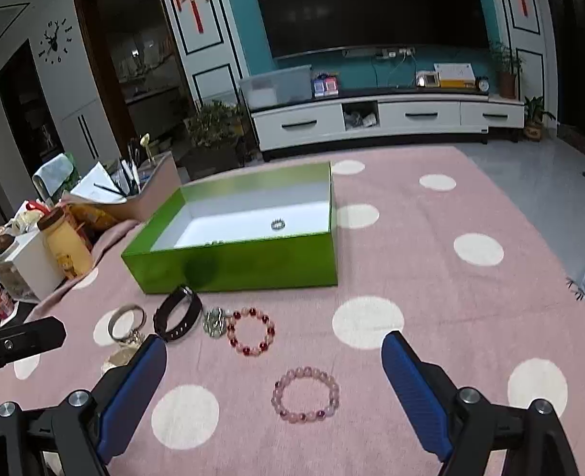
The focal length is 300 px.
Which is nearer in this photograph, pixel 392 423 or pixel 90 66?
pixel 392 423

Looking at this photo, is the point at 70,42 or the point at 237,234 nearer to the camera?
the point at 237,234

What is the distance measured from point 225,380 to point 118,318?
0.683 feet

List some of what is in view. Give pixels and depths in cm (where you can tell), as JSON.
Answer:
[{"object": "silver bangle", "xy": [127, 322]}, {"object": "pale purple bead bracelet", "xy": [307, 395]}, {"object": "black watch", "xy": [178, 314]}, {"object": "yellow bear bottle", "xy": [67, 244], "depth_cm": 43.5}, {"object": "green box", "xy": [232, 263], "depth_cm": 32.9}, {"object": "green trinket", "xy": [214, 322], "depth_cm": 31.2}]

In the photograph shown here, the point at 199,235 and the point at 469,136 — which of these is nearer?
the point at 199,235

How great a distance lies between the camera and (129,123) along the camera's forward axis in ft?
8.165

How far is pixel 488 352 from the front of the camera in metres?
0.216

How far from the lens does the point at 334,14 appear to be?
1.618m

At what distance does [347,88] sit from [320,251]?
207.2cm

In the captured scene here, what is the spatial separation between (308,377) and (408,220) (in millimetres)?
275

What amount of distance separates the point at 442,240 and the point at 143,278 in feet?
1.334

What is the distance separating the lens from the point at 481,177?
0.486m

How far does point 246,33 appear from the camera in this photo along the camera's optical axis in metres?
1.793

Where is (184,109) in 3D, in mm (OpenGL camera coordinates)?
(-1478, 1811, -3642)

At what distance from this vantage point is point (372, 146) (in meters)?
1.947

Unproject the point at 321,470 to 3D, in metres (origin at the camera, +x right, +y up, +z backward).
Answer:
(0.025, -0.172, -0.169)

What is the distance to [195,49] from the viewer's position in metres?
1.852

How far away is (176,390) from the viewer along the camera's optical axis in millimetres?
249
